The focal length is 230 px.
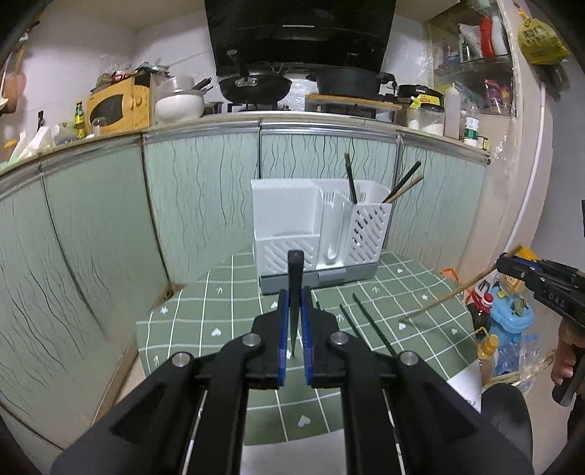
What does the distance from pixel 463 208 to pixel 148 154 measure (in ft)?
4.017

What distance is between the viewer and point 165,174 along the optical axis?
69.4 cm

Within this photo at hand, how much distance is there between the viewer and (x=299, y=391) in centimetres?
23.3

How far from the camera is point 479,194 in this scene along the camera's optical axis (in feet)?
2.196

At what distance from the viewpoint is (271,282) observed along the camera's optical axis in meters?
0.377

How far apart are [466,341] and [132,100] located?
1384mm

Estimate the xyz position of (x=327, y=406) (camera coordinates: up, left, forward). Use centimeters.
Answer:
(-19.6, -4.1, 21.3)

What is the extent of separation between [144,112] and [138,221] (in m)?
0.519

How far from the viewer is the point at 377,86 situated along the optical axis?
2.442 ft

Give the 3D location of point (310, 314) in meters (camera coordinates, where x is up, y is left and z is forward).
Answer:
(-0.031, -0.008, 0.094)

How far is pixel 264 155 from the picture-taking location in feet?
2.193

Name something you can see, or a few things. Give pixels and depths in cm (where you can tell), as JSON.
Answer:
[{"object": "black chopstick", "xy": [295, 266]}, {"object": "green checked tablecloth", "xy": [226, 314], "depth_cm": 34.2}]

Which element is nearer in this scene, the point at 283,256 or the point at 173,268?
the point at 283,256

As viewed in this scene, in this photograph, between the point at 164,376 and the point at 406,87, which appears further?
the point at 406,87

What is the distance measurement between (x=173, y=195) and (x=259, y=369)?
2.681 ft

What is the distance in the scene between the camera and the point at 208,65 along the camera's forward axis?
93.7cm

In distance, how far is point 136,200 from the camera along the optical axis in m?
0.669

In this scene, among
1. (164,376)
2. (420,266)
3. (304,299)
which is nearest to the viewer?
(164,376)
